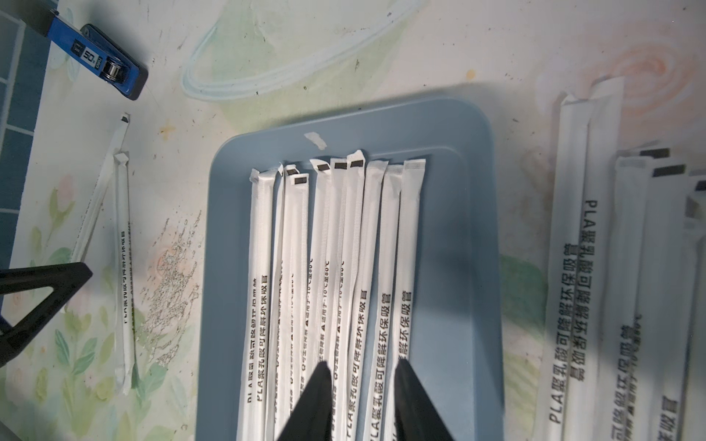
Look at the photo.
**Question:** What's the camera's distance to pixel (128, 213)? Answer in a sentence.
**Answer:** It's roughly 27.6 centimetres from the lens.

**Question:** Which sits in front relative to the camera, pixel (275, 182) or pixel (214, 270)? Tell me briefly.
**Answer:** pixel (214, 270)

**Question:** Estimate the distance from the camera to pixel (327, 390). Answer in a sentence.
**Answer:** That's 8.0 centimetres.

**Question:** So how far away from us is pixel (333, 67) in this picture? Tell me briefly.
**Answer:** Close to 20.5 centimetres.

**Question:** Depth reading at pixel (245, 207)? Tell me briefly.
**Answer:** Close to 20.6 centimetres.

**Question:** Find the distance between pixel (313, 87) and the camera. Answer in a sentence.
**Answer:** It's roughly 21.0 centimetres from the lens.

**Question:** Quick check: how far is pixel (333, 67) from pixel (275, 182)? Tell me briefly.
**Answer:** Around 10.2 centimetres, point to point.

